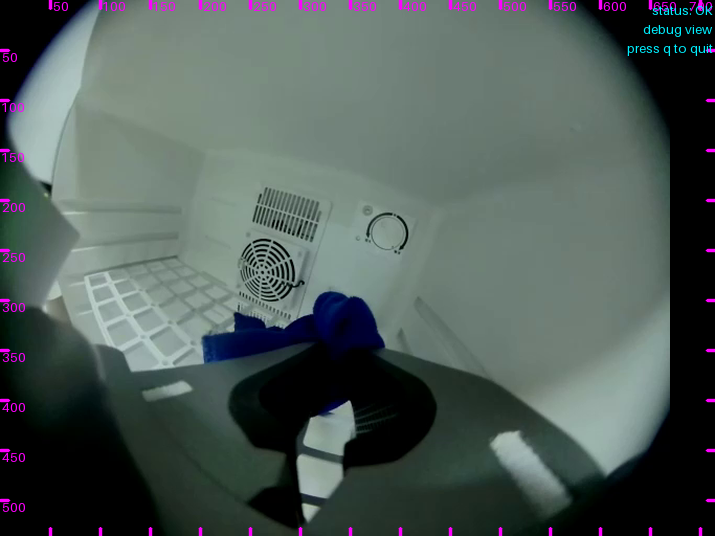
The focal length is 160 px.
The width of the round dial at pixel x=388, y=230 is 41 mm.
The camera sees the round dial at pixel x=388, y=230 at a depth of 167 mm.
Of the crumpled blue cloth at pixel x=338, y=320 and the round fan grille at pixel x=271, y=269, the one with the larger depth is the round fan grille.
